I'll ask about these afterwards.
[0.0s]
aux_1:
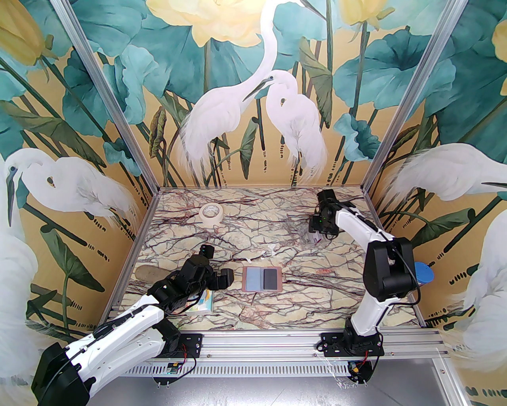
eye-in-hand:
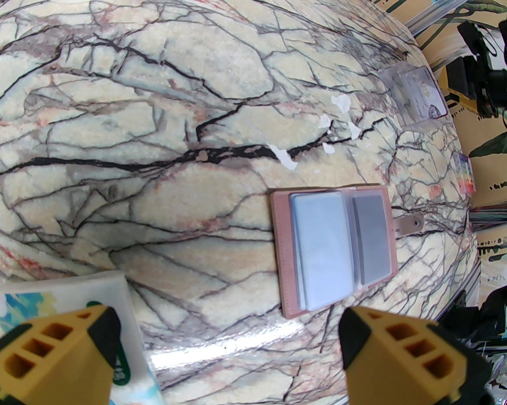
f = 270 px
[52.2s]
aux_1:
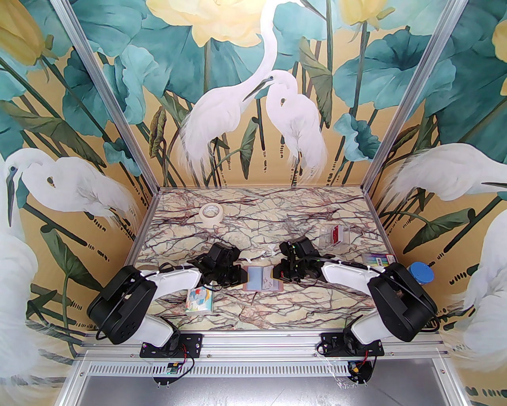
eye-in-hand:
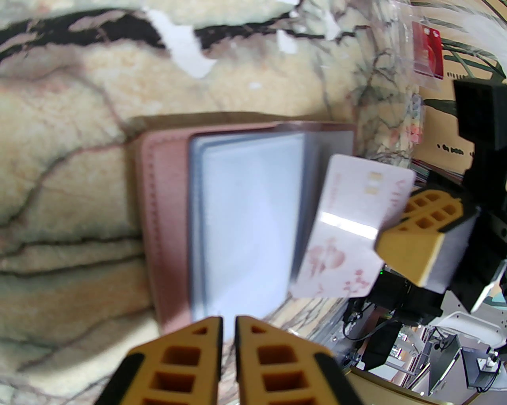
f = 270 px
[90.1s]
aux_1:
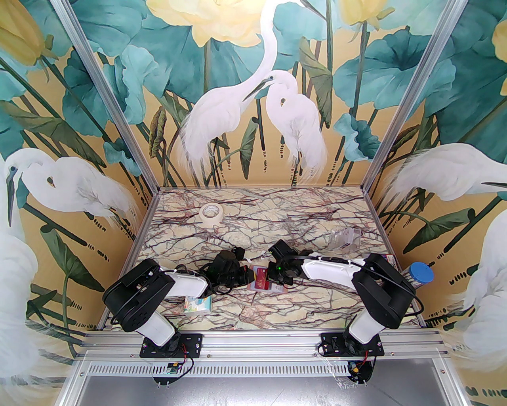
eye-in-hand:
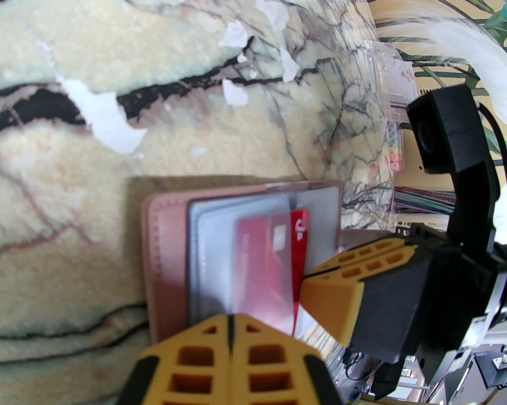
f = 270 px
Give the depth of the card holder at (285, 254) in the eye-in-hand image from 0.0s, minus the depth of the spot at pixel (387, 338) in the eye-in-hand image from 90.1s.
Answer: 10.3cm
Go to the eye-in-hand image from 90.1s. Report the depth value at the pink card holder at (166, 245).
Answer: 7.6cm
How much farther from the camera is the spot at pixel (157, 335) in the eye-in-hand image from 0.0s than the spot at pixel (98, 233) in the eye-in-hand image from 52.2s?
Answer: 8.5cm
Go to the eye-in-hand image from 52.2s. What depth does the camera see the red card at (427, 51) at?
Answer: 24.3cm
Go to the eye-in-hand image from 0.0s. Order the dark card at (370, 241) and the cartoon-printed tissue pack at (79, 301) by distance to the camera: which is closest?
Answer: the cartoon-printed tissue pack
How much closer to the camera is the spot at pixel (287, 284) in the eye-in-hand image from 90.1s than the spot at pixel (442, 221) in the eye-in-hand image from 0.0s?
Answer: 20.7cm
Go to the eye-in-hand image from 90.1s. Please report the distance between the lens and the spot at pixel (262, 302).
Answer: 10.7cm
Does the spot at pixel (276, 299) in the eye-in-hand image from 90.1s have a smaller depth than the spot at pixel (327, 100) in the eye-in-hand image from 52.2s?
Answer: yes
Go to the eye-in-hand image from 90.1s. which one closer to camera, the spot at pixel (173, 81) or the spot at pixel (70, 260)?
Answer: the spot at pixel (70, 260)
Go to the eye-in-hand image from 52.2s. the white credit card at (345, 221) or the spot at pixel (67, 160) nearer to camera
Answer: the spot at pixel (67, 160)
